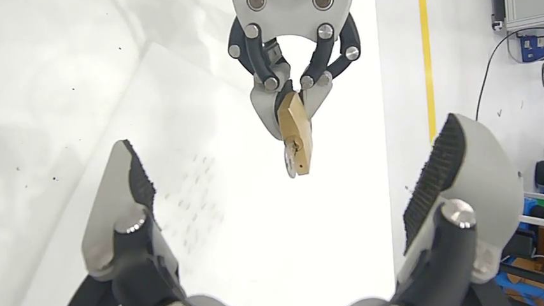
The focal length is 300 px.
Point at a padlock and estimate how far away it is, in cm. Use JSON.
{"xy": [300, 134], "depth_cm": 17.7}
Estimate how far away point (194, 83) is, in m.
0.342
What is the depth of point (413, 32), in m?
1.905
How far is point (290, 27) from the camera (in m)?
0.174
